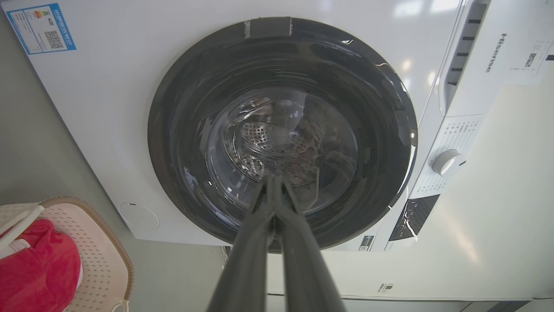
Input: distance from the spot at (165, 26) to the spot at (129, 242)?
(A) 122.1 cm
(B) 60.0 cm
Output: (B)
Input: distance from the spot at (98, 294) to the spot at (95, 171)?
(A) 11.5 cm
(B) 17.1 cm
(C) 25.4 cm
Output: (C)
Input: distance from the spot at (117, 268) to the spot at (265, 144)?
(A) 18.4 cm
(B) 38.3 cm
Output: (B)
